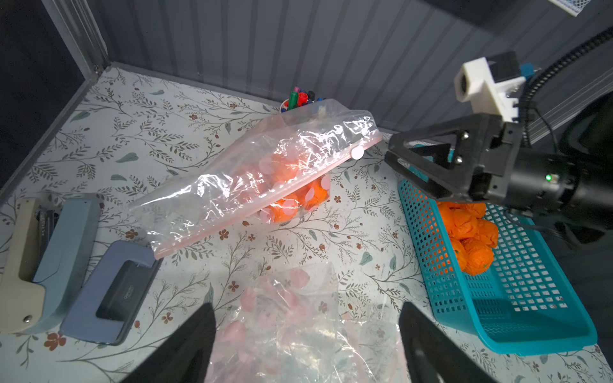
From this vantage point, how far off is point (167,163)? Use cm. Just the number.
38.5
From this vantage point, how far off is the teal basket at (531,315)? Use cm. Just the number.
41.3
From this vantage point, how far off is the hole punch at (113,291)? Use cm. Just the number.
26.7
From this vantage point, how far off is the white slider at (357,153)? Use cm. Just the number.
22.8
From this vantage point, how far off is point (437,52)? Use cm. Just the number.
49.4
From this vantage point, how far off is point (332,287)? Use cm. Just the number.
36.5
